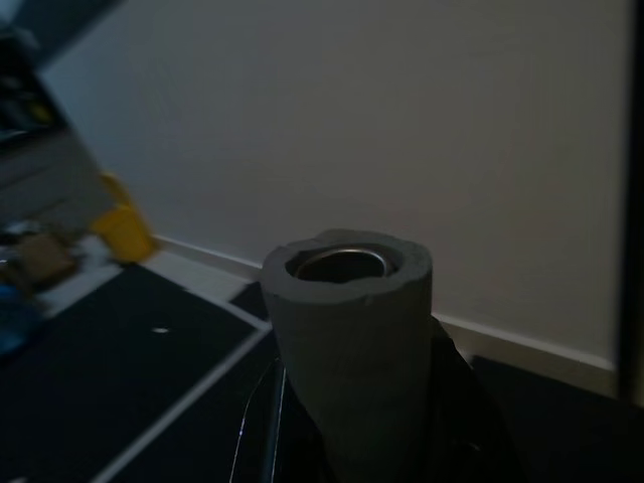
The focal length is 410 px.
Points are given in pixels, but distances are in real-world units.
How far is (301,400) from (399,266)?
2.7 centimetres

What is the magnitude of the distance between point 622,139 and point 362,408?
57.2 centimetres

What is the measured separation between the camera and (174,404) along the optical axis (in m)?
1.056

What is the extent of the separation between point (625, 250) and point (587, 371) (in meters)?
0.280

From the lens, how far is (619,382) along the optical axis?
0.689 m

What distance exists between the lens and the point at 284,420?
63 millimetres

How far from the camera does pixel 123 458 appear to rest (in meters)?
0.962

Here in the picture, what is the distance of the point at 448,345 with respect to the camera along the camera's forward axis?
0.252ft

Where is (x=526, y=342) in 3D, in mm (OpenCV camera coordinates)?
(391, 197, 773)

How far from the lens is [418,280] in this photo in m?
0.060

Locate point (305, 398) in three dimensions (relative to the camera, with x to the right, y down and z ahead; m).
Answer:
(-0.002, 0.025, 0.064)

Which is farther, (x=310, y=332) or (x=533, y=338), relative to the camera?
(x=533, y=338)

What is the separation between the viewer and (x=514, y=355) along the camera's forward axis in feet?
2.630

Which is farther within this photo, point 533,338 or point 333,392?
point 533,338

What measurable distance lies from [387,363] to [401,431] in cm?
1.3

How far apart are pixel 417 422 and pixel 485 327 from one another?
838 mm

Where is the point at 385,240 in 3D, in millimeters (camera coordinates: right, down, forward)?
(12, 0, 76)

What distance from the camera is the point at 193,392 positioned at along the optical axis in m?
1.067

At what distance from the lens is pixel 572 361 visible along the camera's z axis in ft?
2.385
